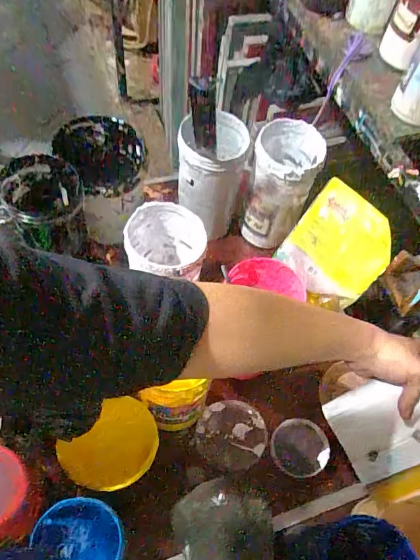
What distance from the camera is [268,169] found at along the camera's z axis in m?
0.601

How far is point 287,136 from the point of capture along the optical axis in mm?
667

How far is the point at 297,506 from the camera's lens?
441 mm

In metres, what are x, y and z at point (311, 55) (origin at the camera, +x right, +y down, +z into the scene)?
(0.200, -0.395, 0.958)

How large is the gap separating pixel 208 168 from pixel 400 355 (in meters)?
0.354

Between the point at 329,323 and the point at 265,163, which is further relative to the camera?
the point at 265,163

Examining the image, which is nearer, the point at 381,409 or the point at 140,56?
the point at 381,409

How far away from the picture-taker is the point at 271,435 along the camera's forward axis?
1.630 feet

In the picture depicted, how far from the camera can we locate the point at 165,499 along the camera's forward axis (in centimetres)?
42.0

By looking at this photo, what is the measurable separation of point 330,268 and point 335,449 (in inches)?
9.58

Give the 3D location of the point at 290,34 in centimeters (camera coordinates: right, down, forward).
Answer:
(15.7, -43.1, 96.5)

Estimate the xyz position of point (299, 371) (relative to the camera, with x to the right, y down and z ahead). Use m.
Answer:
(0.125, 0.139, 0.530)

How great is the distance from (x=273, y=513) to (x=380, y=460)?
153 mm

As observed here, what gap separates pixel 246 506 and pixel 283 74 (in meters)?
0.907

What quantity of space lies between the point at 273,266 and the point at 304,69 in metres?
0.638

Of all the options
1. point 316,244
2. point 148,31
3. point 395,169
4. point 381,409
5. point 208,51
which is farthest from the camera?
point 148,31

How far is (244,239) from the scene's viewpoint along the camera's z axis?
27.89 inches

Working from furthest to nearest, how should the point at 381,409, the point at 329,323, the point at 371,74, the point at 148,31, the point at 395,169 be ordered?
the point at 148,31 > the point at 371,74 > the point at 395,169 > the point at 381,409 > the point at 329,323

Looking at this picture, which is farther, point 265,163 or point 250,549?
point 265,163

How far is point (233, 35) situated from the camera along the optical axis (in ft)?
3.956

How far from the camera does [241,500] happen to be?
422mm

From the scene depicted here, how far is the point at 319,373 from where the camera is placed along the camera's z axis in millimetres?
534

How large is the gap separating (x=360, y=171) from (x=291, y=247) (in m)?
0.363
